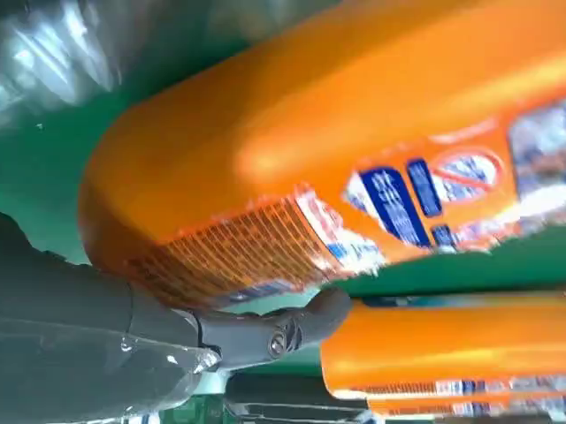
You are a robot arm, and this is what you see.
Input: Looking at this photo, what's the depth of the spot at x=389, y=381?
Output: 28.2 cm.
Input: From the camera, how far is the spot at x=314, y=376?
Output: 60.4 cm.
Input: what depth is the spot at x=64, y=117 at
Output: 15.8 cm.
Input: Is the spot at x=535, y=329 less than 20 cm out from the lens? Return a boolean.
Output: False
